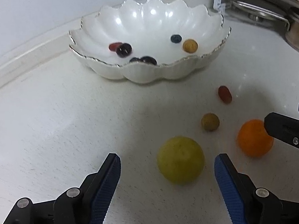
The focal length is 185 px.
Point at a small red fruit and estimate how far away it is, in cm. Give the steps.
Position in the image: (224, 95)
Opposite edges: (220, 86), (229, 104)
Size in pixels = √((229 - 220)² + (104 - 86)²) = 20 px
Real size ≈ 2.9 cm
Distance from the camera = focal length × real size / size in pixels = 185 × 2.9 / 20 = 26.8 cm
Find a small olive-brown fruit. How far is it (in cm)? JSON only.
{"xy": [210, 122], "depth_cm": 22.2}
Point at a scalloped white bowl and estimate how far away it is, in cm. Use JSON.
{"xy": [139, 76], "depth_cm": 23.5}
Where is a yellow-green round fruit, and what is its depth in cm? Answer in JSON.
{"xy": [180, 160], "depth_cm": 16.4}
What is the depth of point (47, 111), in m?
0.25
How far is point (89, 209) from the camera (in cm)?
6.6
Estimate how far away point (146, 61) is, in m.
0.28
